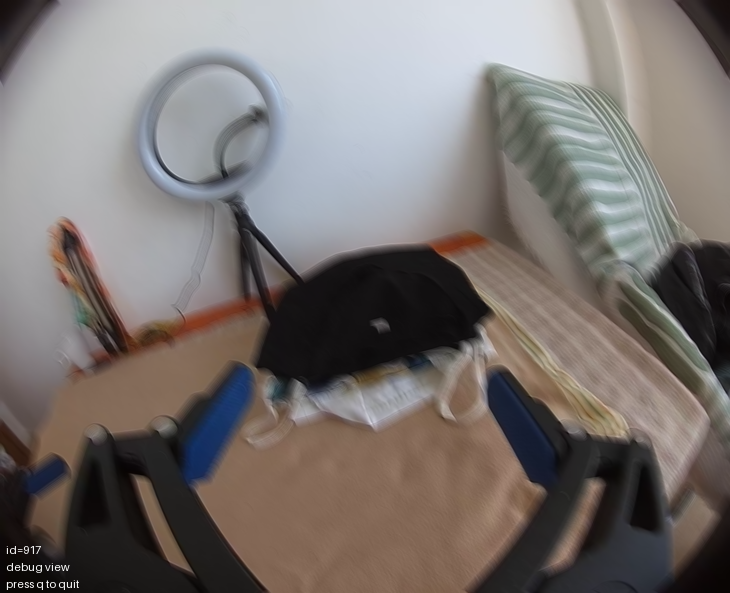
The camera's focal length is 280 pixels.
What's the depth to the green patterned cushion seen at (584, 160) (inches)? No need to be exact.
15 inches.

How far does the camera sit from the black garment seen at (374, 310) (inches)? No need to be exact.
12 inches.

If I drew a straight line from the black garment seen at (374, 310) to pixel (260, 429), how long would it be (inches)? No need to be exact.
8 inches.

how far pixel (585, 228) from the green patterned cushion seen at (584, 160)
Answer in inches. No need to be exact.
6 inches.

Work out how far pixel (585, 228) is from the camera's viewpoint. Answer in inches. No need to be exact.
15 inches.

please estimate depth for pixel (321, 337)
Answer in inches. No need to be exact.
11 inches.

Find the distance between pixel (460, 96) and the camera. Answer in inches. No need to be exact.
18 inches.

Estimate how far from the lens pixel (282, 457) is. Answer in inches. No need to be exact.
10 inches.

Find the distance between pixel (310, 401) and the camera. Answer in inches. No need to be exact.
11 inches.

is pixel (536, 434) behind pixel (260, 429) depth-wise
No.

